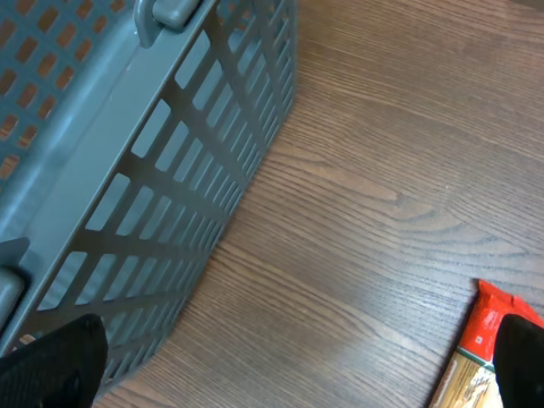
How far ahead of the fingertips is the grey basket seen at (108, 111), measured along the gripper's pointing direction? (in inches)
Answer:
About 2.7 in, forward only.
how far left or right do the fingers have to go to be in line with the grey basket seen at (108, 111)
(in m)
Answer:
It comes to 0.070 m to the left.
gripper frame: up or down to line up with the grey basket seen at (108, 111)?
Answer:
Go up.
